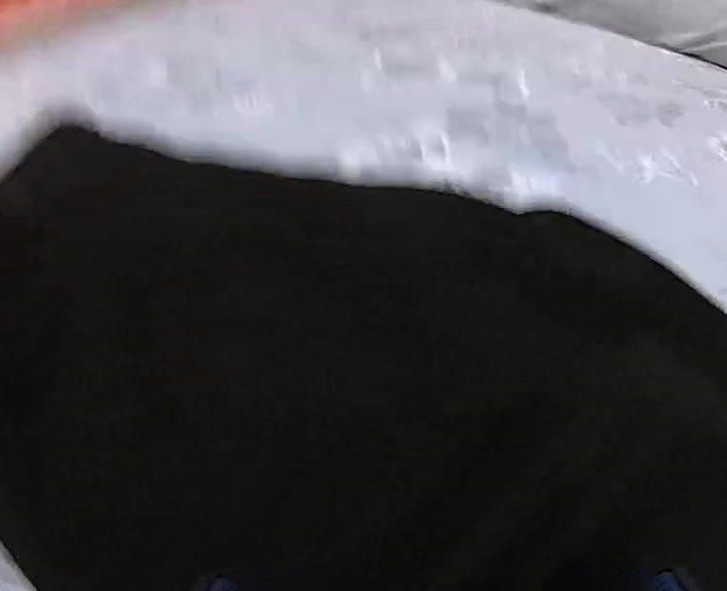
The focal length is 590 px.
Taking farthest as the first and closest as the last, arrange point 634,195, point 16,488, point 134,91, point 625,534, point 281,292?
point 134,91, point 634,195, point 281,292, point 16,488, point 625,534

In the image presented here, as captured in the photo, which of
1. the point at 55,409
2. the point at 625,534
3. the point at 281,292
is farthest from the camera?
the point at 281,292

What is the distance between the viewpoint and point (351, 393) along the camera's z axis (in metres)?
0.185

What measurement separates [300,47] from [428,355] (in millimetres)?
489

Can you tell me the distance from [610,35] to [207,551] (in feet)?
2.847

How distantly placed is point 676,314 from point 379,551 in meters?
0.153

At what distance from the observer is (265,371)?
194 mm

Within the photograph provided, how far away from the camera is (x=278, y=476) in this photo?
0.533 ft

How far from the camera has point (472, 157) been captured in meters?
0.362

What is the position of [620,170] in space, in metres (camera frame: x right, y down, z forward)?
(0.164, -0.089, 0.363)

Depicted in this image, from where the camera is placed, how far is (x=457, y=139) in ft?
1.261

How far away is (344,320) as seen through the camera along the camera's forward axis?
213mm

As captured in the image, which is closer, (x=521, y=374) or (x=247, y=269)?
(x=521, y=374)

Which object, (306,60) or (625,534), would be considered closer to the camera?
(625,534)

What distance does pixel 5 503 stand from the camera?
0.532 ft

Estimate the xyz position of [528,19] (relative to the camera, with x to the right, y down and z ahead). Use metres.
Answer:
(0.220, -0.416, 0.785)

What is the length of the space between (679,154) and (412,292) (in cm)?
30.1

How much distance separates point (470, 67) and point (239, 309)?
16.30 inches

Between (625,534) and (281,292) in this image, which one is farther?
(281,292)

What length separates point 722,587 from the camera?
0.412ft

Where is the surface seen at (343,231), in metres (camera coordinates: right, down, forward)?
(-0.009, -0.027, 0.252)

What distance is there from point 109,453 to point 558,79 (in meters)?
0.511

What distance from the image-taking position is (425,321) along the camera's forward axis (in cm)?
21.1
